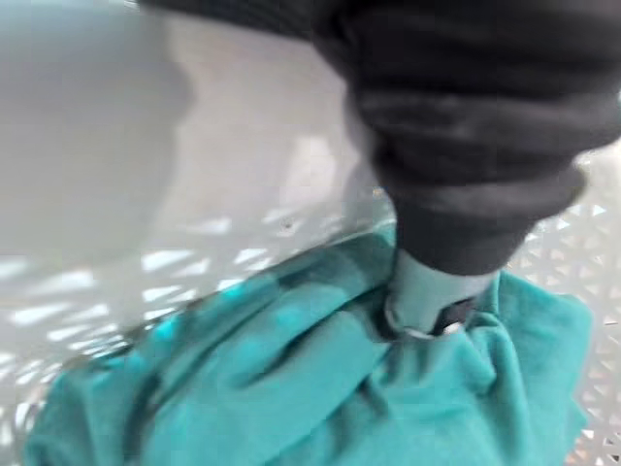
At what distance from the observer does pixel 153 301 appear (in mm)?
80

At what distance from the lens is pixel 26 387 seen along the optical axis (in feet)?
0.244

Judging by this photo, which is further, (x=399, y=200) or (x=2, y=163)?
(x=399, y=200)

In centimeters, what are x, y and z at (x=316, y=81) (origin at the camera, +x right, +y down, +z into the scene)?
(0.0, -3.4, 6.1)

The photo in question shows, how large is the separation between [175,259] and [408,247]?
0.059 m

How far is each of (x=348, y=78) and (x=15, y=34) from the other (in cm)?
5.1

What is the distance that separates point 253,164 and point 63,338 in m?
0.064

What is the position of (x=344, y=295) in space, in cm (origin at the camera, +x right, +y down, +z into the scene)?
(0.9, 1.6, 8.9)

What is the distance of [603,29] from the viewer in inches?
1.68

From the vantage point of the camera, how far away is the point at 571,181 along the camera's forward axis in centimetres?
6.1

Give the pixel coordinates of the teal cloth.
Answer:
(292, 388)

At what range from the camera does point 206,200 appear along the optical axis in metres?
0.064

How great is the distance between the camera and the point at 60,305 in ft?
0.214

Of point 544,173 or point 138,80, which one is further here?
point 544,173

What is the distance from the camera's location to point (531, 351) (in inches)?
4.31

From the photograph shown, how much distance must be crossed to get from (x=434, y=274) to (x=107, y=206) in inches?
2.95

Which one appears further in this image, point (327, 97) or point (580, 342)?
point (580, 342)

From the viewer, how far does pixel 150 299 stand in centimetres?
7.9
